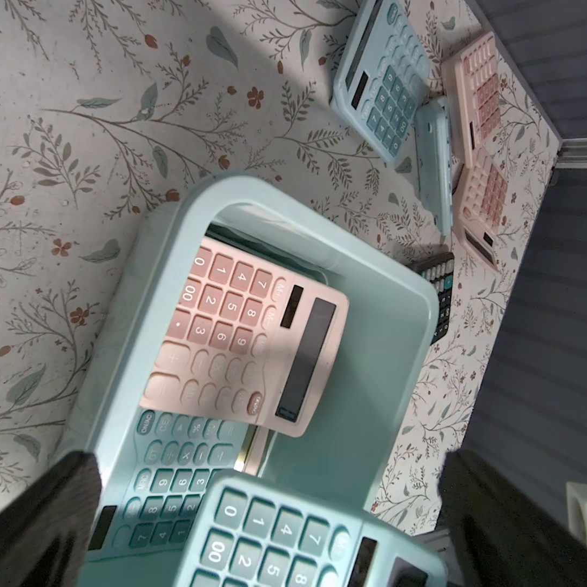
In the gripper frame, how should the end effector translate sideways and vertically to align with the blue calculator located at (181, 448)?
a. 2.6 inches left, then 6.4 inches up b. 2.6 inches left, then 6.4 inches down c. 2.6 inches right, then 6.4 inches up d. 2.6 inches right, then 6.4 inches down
b
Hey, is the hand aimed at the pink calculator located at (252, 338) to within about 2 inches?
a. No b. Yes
a
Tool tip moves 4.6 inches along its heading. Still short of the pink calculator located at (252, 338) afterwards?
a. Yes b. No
a
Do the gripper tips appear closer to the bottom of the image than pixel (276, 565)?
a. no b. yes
a
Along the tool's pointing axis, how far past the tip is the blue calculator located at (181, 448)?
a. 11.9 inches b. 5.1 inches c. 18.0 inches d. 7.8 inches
b
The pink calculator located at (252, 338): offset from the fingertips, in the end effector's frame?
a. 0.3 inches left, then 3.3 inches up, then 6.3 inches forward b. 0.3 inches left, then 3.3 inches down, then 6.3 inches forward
b
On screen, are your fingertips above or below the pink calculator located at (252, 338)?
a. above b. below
b
